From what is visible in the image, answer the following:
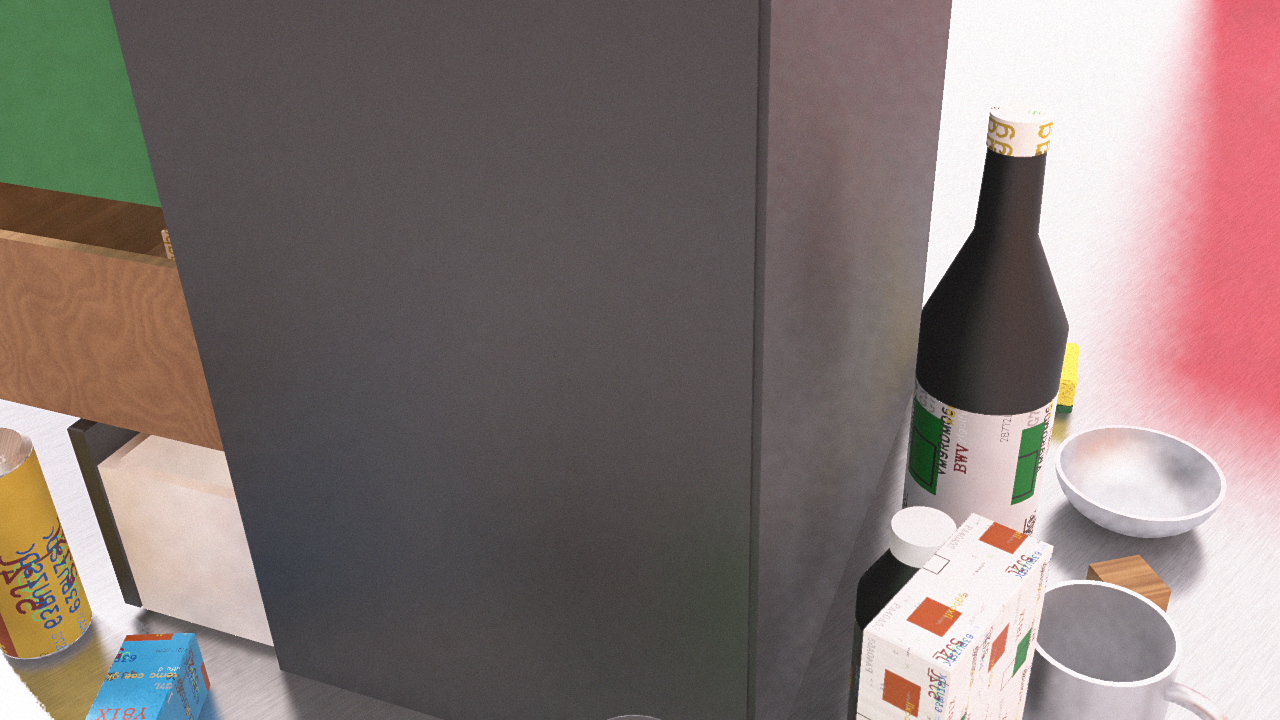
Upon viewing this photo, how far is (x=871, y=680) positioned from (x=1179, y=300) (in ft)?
2.25

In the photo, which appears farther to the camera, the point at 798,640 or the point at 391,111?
the point at 798,640

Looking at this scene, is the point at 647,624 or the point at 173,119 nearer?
the point at 173,119

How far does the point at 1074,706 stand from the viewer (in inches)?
23.21

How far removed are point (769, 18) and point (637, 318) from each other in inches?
5.21

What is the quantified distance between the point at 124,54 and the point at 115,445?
0.880 ft

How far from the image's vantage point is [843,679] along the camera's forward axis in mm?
685

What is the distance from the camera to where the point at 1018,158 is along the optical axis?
0.59 meters

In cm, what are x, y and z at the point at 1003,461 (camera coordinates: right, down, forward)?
(19.4, 5.4, 65.3)

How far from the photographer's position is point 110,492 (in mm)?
699

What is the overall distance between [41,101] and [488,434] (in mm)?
258

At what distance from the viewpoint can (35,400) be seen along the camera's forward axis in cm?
68.2

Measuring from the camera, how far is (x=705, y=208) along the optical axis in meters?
0.45

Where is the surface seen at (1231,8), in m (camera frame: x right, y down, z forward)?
(0.852, -0.507, 1.766)

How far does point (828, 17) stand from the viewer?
48.3 centimetres

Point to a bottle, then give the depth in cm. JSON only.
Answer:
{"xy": [992, 345], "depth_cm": 62.0}

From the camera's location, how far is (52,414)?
3.104 ft
